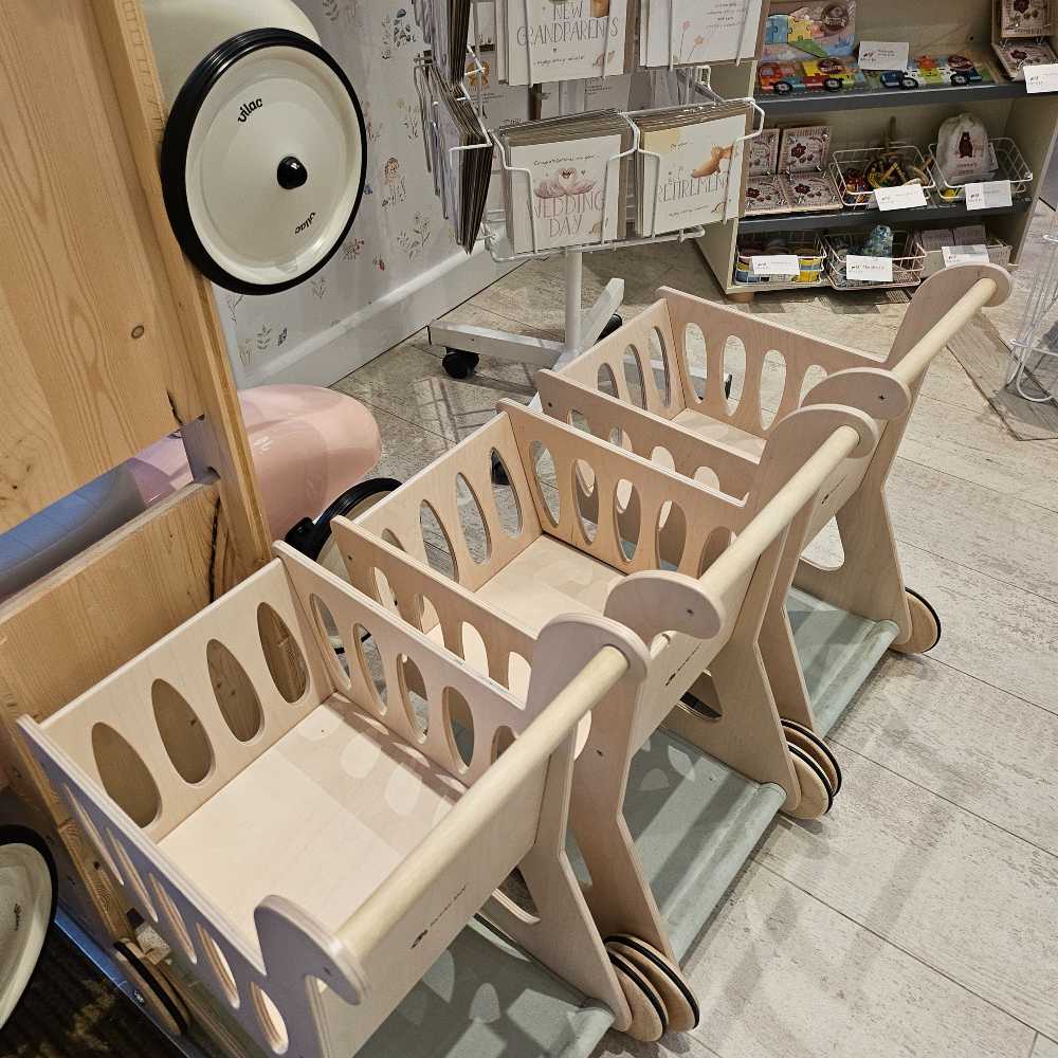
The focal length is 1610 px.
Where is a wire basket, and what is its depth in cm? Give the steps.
Location: (1003, 171)
Opposite edges: (933, 180), (1027, 164)
Apparent size = √((1027 − 933)² + (180 − 164)²) = 95 px
Physical size ≈ 14.4 cm
Depth = focal length × physical size ÷ apparent size = 1610 × 14.4 ÷ 95 = 244.0 cm
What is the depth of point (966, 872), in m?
1.577
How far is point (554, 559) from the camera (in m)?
1.678
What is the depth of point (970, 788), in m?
1.650
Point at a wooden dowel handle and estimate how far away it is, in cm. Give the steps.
Location: (481, 805)
Opposite edges: (348, 948), (621, 653)
Apparent size = √((621 − 348)² + (948 − 653)²) = 402 px
Physical size ≈ 28.0 cm
Depth = focal length × physical size ÷ apparent size = 1610 × 28.0 ÷ 402 = 112.1 cm
